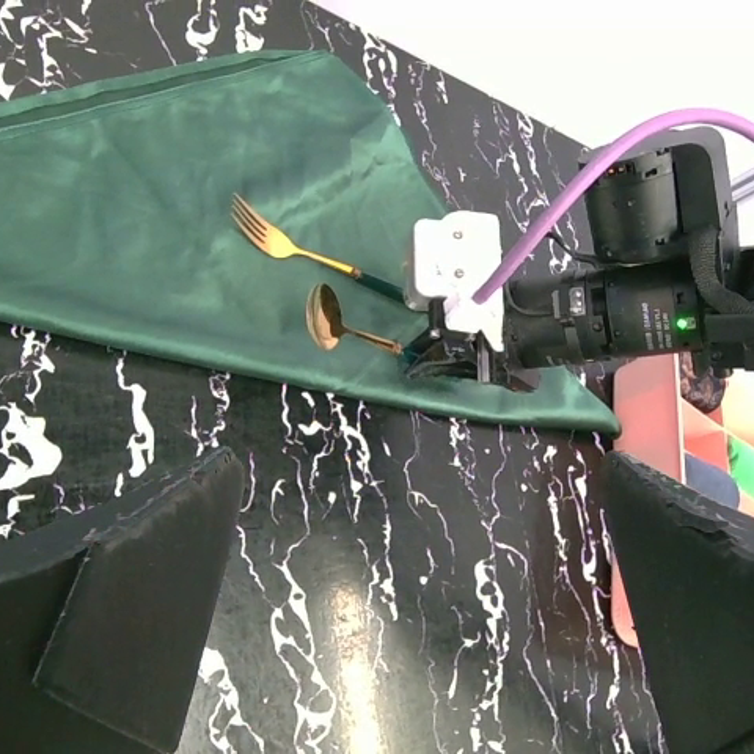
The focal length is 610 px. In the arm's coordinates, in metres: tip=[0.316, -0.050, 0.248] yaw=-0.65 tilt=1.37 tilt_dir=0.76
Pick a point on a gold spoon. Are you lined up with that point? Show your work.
Gold spoon: at (324, 314)
Spot straight below the gripper: (144, 571)
Offset right in the picture ≈ 0.081 m
Offset up in the picture ≈ 0.182 m
Picture right, in the arm's axes = (cos(yaw), sin(yaw)) = (cos(-0.65), sin(-0.65)) = (0.796, -0.605)
Picture up, in the arm's axes = (-sin(yaw), cos(yaw)) = (0.605, 0.796)
Move = offset right · picture right + offset up · picture up = 0.081 · (0.796, -0.605) + 0.182 · (0.605, 0.796) = (0.175, 0.096) m
New position = tip + move = (0.316, -0.050) + (0.175, 0.096) = (0.491, 0.046) m
Distance to move = √(0.175² + 0.096²) = 0.200 m
Lined up (within 0.02 m)? 0.200 ≥ 0.02, so no
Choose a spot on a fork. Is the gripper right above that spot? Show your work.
Fork: at (264, 234)
Spot straight below the gripper: (144, 571)
Offset right in the picture ≈ 0.031 m
Offset up in the picture ≈ 0.231 m
Picture right, in the arm's axes = (cos(yaw), sin(yaw)) = (cos(-0.65), sin(-0.65)) = (0.796, -0.605)
Picture up, in the arm's axes = (-sin(yaw), cos(yaw)) = (0.605, 0.796)
Move = offset right · picture right + offset up · picture up = 0.031 · (0.796, -0.605) + 0.231 · (0.605, 0.796) = (0.164, 0.165) m
New position = tip + move = (0.316, -0.050) + (0.164, 0.165) = (0.480, 0.115) m
Distance to move = √(0.164² + 0.165²) = 0.233 m
Lined up (within 0.02 m)? 0.233 ≥ 0.02, so no
